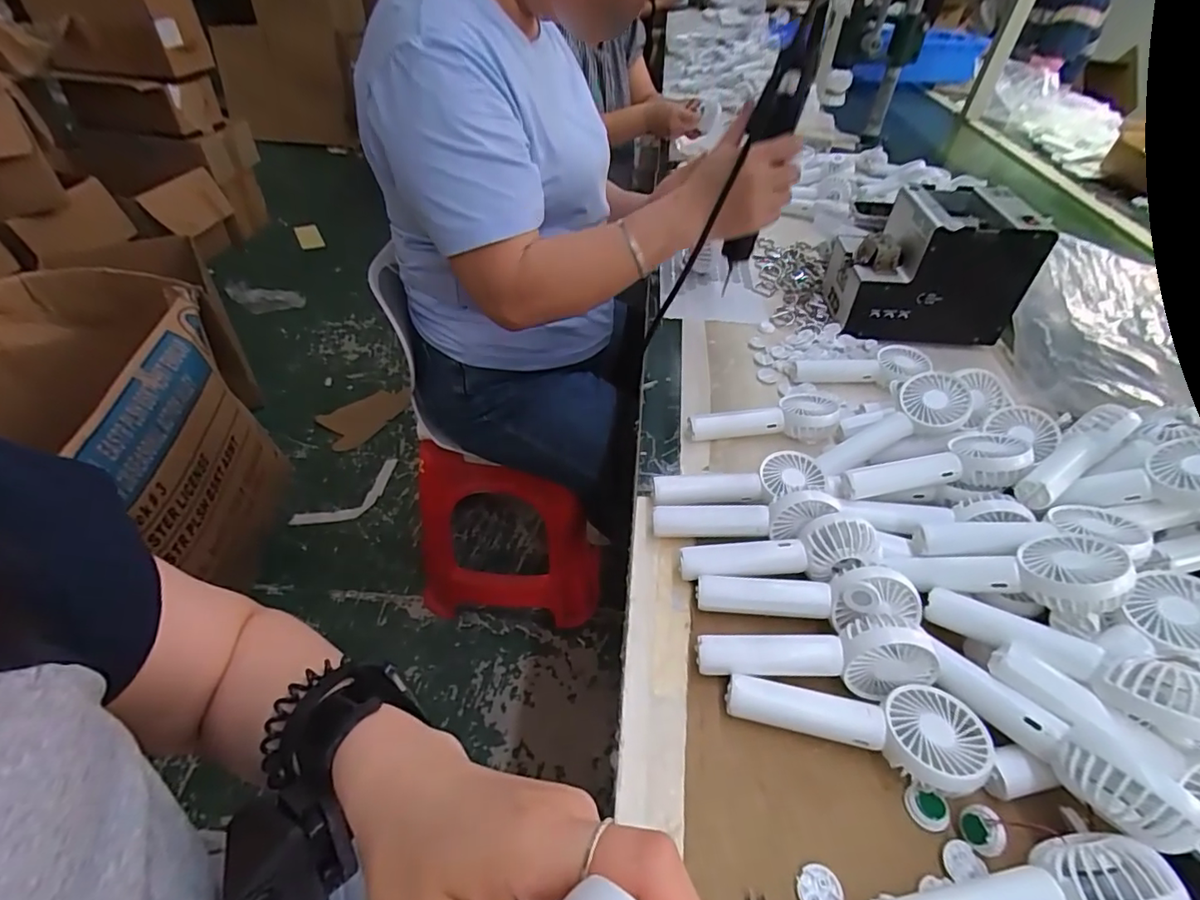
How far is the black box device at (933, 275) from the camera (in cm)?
66.5
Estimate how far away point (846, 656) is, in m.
0.328
